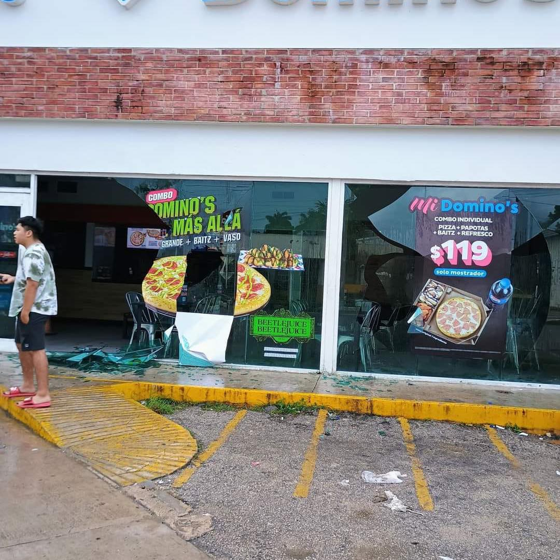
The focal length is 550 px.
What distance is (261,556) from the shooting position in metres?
3.50

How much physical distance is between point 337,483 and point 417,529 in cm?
93

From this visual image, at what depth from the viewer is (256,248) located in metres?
8.69

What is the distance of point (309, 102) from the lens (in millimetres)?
8258

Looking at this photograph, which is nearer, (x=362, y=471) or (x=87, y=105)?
(x=362, y=471)

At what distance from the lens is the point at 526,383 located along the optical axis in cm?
824

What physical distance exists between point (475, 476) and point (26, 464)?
3.99 metres

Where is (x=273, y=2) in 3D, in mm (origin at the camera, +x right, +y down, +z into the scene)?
(-105, -4154, 8281)

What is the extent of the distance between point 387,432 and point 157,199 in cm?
511

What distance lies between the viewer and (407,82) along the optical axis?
8.11 m

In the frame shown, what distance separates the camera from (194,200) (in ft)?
28.9

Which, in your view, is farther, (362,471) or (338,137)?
(338,137)

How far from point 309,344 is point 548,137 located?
4.63 meters

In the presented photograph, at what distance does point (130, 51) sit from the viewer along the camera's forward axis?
8531mm

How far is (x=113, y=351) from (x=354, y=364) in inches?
167

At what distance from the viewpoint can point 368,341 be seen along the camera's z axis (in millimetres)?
8539

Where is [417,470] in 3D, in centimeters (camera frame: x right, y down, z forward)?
(128, 177, 515)

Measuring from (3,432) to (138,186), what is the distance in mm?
4539

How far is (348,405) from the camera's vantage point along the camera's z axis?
7.05m

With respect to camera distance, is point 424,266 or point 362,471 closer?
point 362,471

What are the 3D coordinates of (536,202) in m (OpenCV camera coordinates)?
(3.77, -1.14, 8.11)
